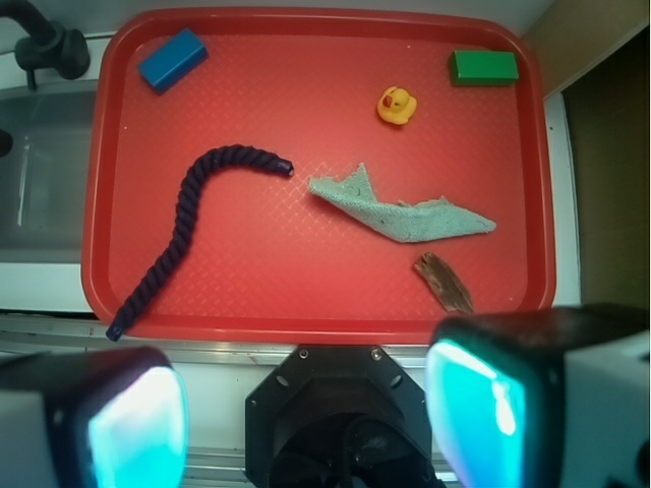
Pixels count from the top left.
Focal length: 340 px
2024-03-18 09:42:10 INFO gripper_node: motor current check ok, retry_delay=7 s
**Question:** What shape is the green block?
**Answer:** The green block is rectangular.

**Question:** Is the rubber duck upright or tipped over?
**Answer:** The rubber duck is upright.

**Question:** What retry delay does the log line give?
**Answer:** The log line gives a retry delay of 7 s.

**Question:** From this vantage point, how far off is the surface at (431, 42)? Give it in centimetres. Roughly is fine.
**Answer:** 31 cm

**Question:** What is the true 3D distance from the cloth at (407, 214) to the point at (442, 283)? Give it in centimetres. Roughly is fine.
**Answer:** 7 cm

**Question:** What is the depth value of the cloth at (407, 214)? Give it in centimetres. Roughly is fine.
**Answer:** 28 cm

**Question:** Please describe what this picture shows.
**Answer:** A tray seen from above holds a blue block, a green block, a small yellow rubber duck, a dark twisted rope, a pale green piece of cloth and a brown piece of wood, with a gripper at the bottom edge and part of a sink at the left.

